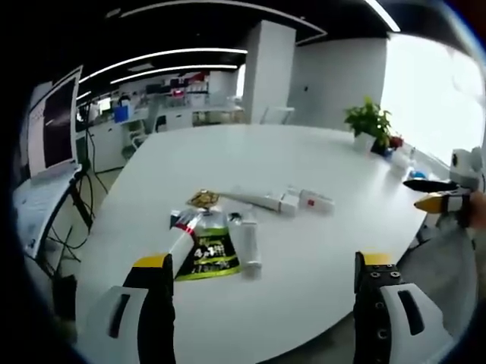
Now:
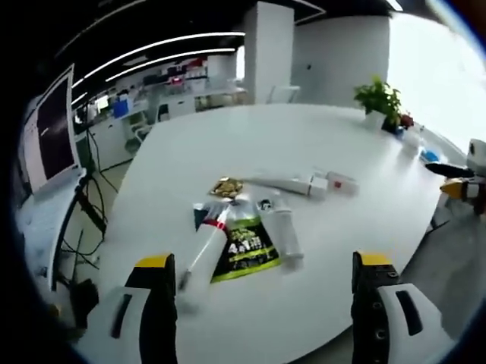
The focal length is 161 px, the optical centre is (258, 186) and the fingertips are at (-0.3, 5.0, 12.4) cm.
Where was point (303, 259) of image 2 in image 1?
[261, 269]
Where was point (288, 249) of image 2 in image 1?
[249, 259]
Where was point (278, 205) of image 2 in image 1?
[246, 218]
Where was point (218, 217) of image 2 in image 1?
[188, 223]
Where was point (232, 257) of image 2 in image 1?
[197, 260]
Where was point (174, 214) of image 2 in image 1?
[155, 219]
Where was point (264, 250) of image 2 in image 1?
[227, 258]
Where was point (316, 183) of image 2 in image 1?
[287, 200]
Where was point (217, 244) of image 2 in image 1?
[184, 247]
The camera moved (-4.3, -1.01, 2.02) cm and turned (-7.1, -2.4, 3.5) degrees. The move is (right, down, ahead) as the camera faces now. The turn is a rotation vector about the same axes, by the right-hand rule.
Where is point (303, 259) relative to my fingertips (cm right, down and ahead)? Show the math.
Match in image 1: (261, 269)
Lens distortion: too large to triangulate
Depth by eye ~ 22.1 cm
Right of the camera ~ 6.8 cm
Down from the camera ~ 11.2 cm
Offset = (right, down, depth) - fingertips = (6.8, 11.2, 22.1) - (-0.3, 5.0, 12.4) = (7.1, 6.2, 9.7) cm
Between the fingers? no
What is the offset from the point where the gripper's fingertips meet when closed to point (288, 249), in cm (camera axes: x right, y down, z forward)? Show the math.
Match in image 1: (249, 259)
Lens distortion: too large to triangulate
Depth by eye ~ 20.9 cm
Right of the camera ~ 4.2 cm
Down from the camera ~ 8.8 cm
Offset = (right, down, depth) - fingertips = (4.2, 8.8, 20.9) - (-0.3, 5.0, 12.4) = (4.5, 3.8, 8.5) cm
Between the fingers? no
